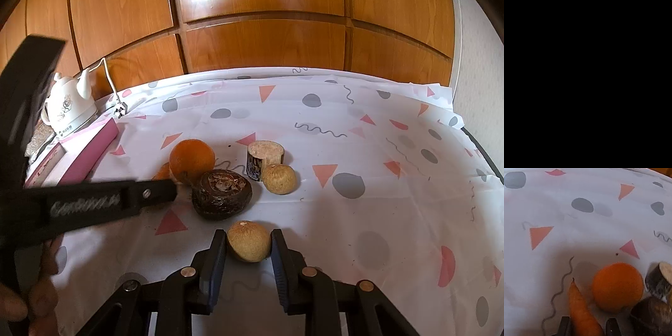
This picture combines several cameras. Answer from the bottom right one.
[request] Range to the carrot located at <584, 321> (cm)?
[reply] About 11.0 centimetres from the camera.
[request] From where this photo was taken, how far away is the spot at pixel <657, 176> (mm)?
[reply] The depth is 399 millimetres.
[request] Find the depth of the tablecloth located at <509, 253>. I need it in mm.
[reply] The camera is 148 millimetres from the tablecloth located at <509, 253>.
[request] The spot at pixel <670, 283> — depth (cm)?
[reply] Roughly 15.3 centimetres.
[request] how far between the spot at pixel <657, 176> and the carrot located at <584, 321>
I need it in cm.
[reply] I'd say 41.7 centimetres.
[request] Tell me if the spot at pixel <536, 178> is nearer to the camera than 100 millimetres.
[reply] no
